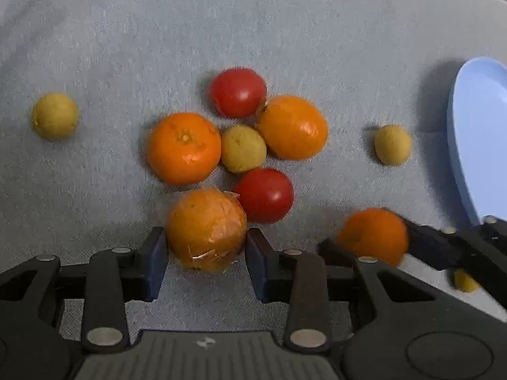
Which is the shorter object by length in real life, the small yellow-green fruit near (242, 144) or the orange fruit near (294, 130)?
(A) the orange fruit
(B) the small yellow-green fruit
B

To put the blue plate near (501, 142) where the small yellow-green fruit near (242, 144) is, should it go right or left in the photo?
(A) left
(B) right
A

Horizontal position check: is the orange fruit near (294, 130) right or left of the blue plate near (501, 142) in the image?
(A) right
(B) left
B

